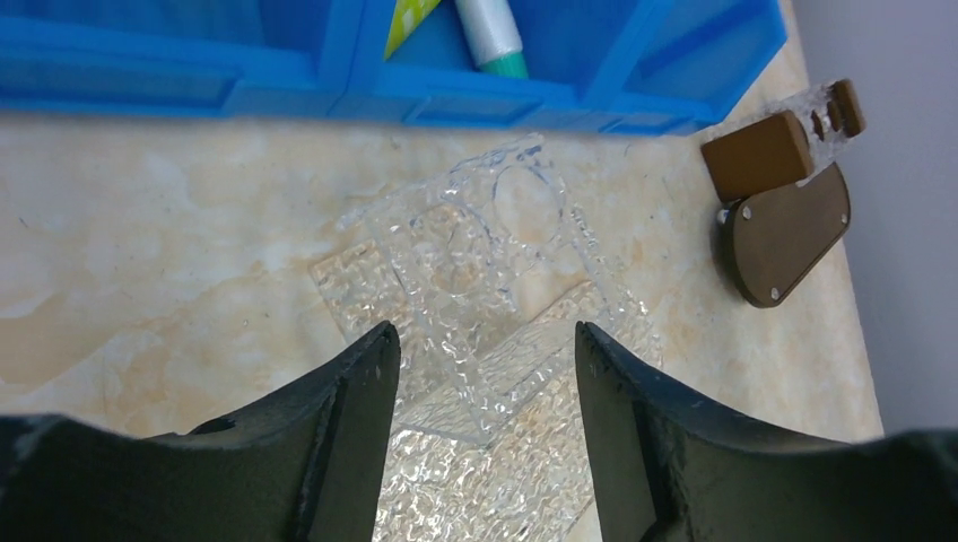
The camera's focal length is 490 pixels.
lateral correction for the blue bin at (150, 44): Left.
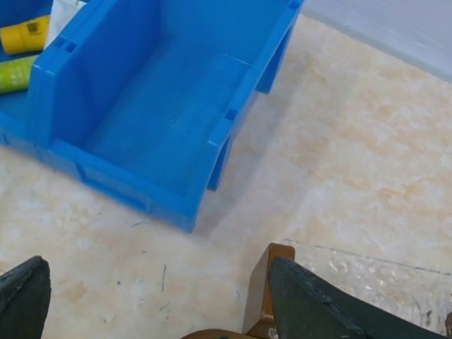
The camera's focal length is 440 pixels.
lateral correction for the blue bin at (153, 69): Left.
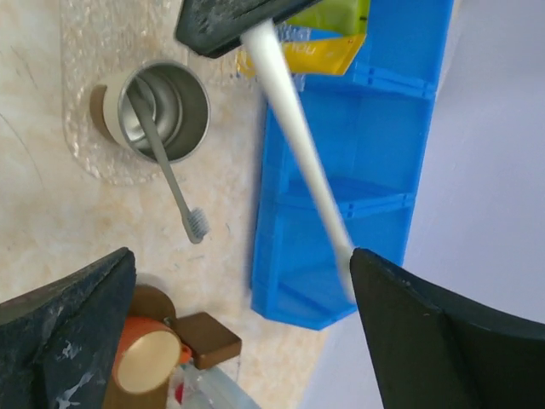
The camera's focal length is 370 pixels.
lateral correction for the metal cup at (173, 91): Left.
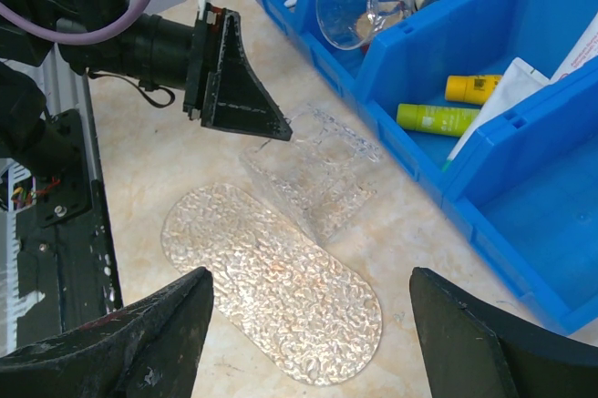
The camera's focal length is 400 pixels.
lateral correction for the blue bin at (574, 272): Right.
